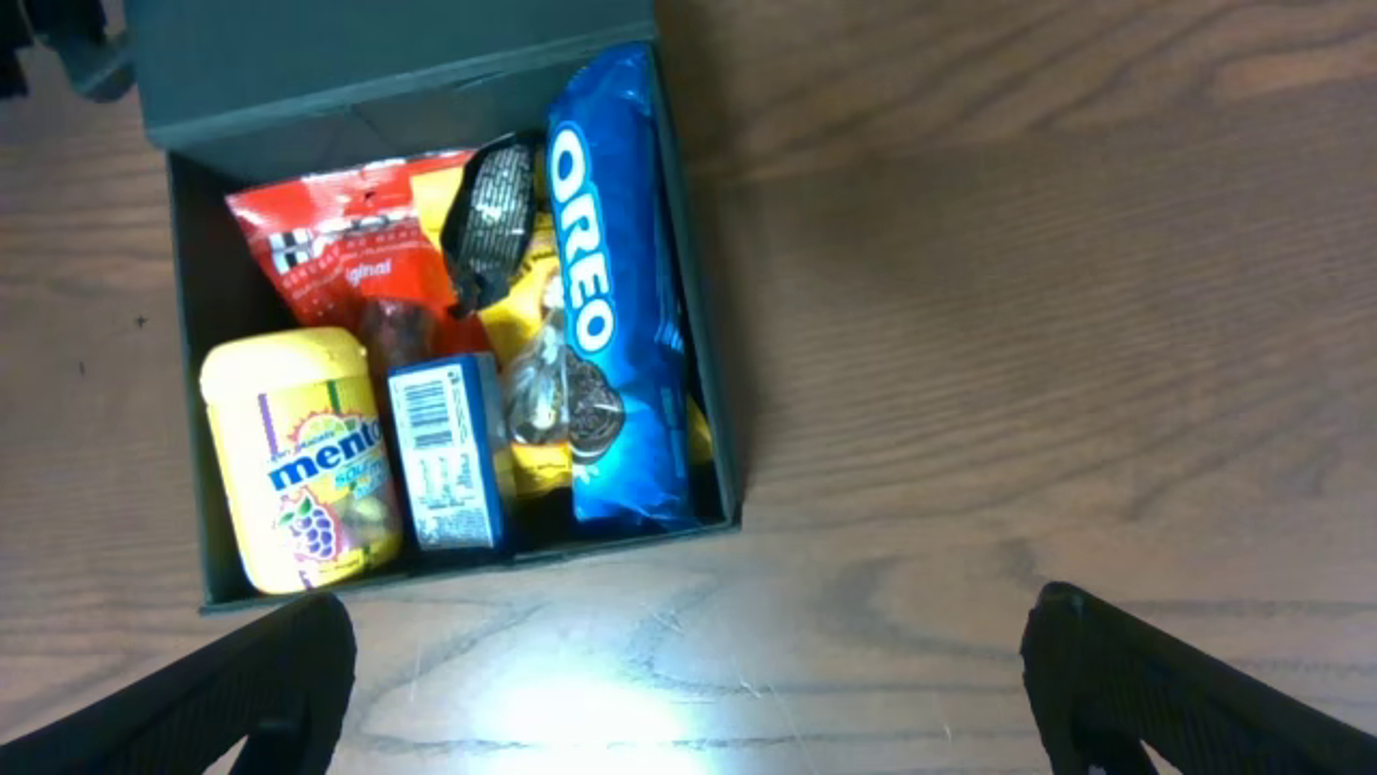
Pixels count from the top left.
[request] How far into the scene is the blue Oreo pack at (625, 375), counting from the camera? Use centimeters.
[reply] 23.7
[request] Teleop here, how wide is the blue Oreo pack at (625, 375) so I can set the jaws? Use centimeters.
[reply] 3.7
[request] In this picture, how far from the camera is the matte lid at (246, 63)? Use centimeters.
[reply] 27.0
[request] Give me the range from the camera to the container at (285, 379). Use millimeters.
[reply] 242
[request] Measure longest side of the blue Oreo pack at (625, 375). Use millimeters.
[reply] 163
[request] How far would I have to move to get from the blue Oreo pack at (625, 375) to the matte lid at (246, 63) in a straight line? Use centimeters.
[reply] 19.7
